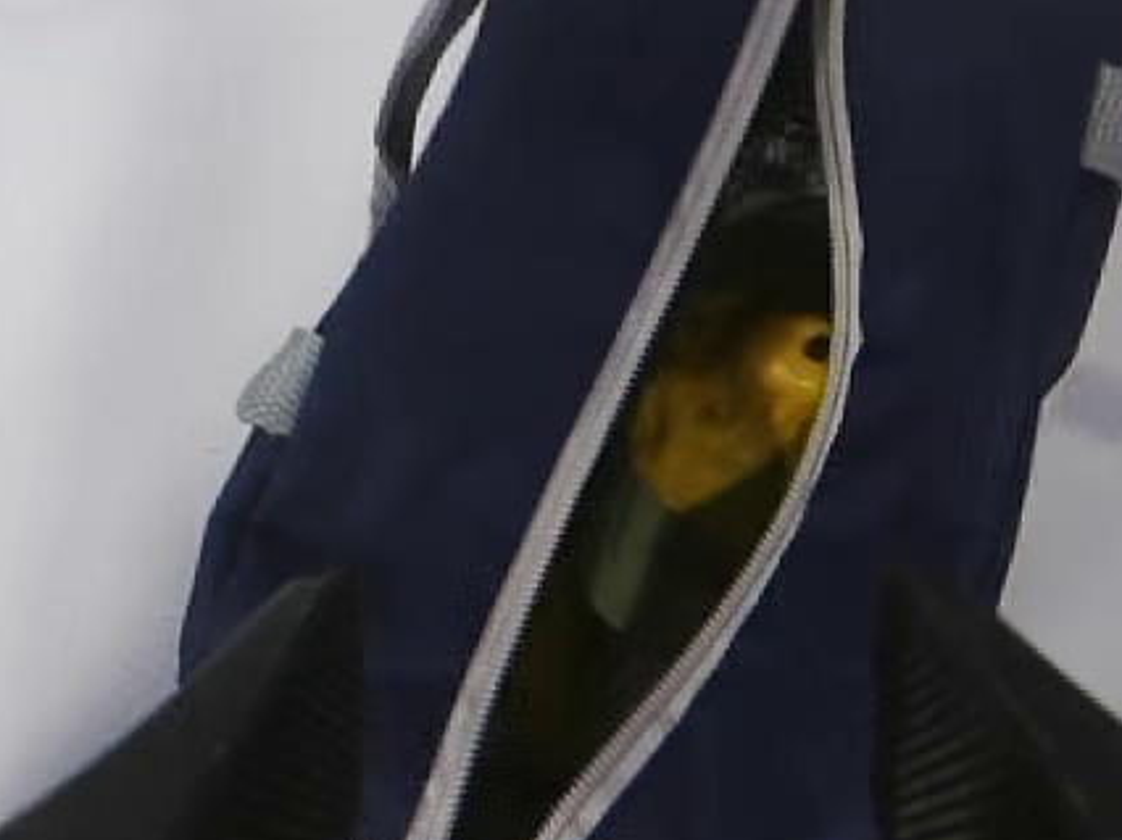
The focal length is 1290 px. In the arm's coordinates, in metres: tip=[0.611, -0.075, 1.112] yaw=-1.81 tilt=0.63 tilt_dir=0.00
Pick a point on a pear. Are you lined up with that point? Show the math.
Pear: at (722, 406)
Where the gripper would land if lowered vertically: (710, 643)
Gap right in the image ≈ -0.001 m
Gap up in the image ≈ 0.053 m
Image right, in the arm's axes = (cos(yaw), sin(yaw)) = (cos(-1.81), sin(-1.81)) = (-0.237, -0.972)
Image up, in the arm's axes = (-sin(yaw), cos(yaw)) = (0.972, -0.237)
Move = gap right · image right + gap up · image up = -0.001 · (-0.237, -0.972) + 0.053 · (0.972, -0.237) = (0.052, -0.012) m
Target = tip + move = (0.611, -0.075) + (0.052, -0.012) = (0.663, -0.087) m
Length of the move = √(0.052² + (-0.012)²) = 0.053 m
Lined up (within 0.02 m)? 0.053 ≥ 0.02, so no
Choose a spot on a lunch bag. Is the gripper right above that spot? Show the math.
Lunch bag: at (931, 198)
Where the gripper would land if lowered vertically: (710, 643)
Gap right in the image ≈ 0.043 m
Gap up in the image ≈ 0.078 m
Image right, in the arm's axes = (cos(yaw), sin(yaw)) = (cos(-1.81), sin(-1.81)) = (-0.237, -0.972)
Image up, in the arm's axes = (-sin(yaw), cos(yaw)) = (0.972, -0.237)
Move = gap right · image right + gap up · image up = 0.043 · (-0.237, -0.972) + 0.078 · (0.972, -0.237) = (0.066, -0.060) m
Target = tip + move = (0.611, -0.075) + (0.066, -0.060) = (0.677, -0.135) m
Length of the move = √(0.066² + (-0.060)²) = 0.089 m
Lined up (within 0.02 m)? 0.089 ≥ 0.02, so no
